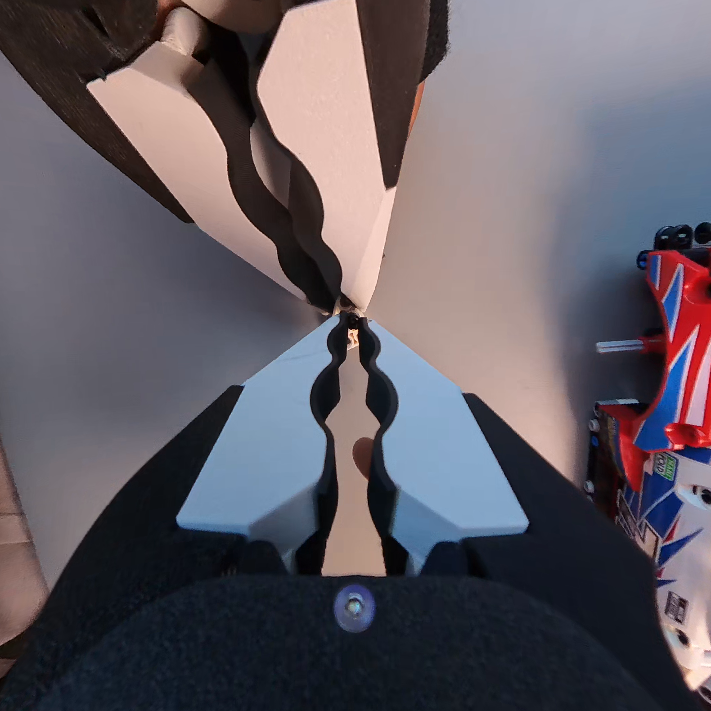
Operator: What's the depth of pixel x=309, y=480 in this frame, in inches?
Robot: ~2.8 in
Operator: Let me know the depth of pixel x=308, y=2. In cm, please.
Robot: ~6.8 cm
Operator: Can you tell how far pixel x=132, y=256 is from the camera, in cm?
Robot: ~16.7 cm
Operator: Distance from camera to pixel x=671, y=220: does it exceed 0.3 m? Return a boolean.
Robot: False
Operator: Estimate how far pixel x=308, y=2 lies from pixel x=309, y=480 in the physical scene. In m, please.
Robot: ~0.091 m
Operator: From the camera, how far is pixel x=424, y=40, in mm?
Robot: ~71 mm
